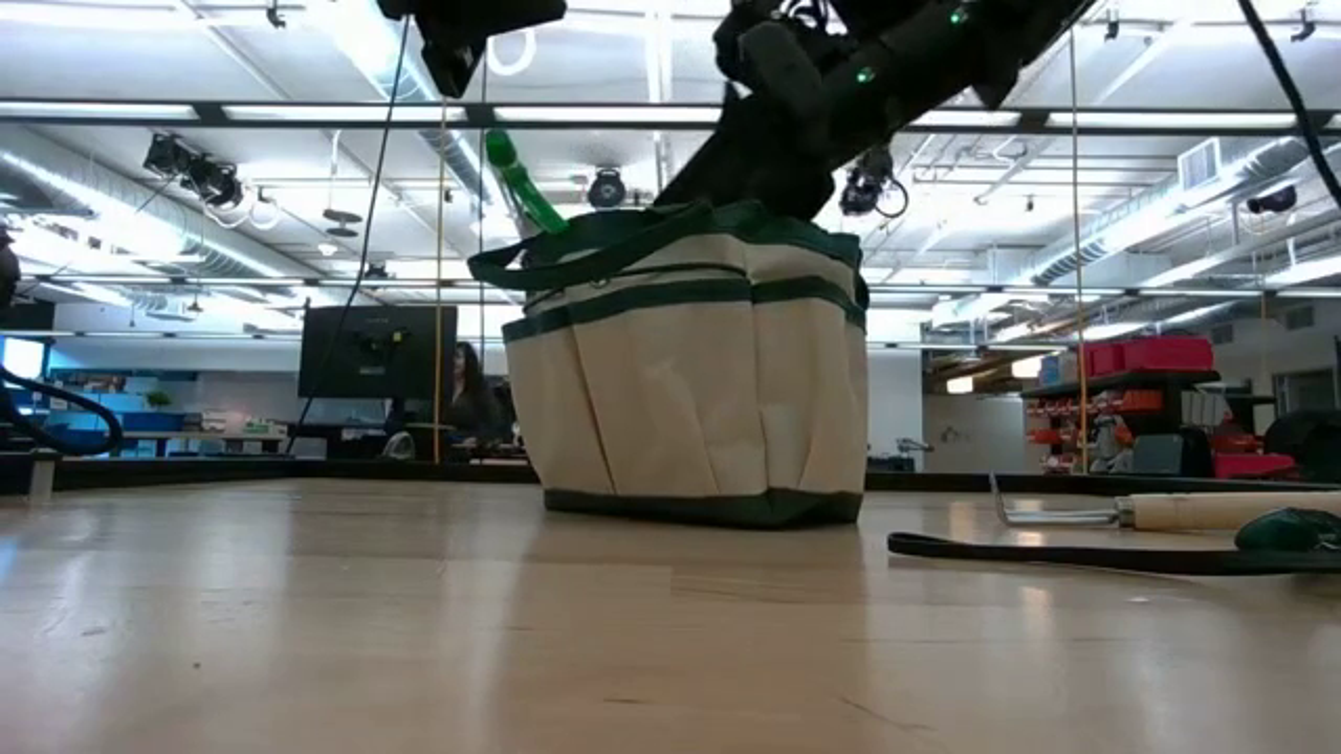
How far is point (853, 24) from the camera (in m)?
0.420
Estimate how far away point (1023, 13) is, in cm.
37.7
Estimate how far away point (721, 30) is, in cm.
39.0
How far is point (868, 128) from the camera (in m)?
0.385
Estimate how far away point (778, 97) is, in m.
0.314
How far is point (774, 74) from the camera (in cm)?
31.4
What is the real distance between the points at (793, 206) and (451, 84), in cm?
24.7
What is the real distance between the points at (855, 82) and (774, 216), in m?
0.091
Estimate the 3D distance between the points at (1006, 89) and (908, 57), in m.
0.060
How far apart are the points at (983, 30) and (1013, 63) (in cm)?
2.4
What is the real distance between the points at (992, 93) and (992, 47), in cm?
2.7
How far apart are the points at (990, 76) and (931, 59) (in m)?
0.041
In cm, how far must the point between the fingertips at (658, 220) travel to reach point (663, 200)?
2.8
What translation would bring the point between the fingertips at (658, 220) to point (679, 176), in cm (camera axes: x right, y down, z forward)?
1.2, -1.7, -3.3
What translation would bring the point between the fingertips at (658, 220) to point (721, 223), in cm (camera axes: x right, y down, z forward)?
3.9, -0.3, 2.0
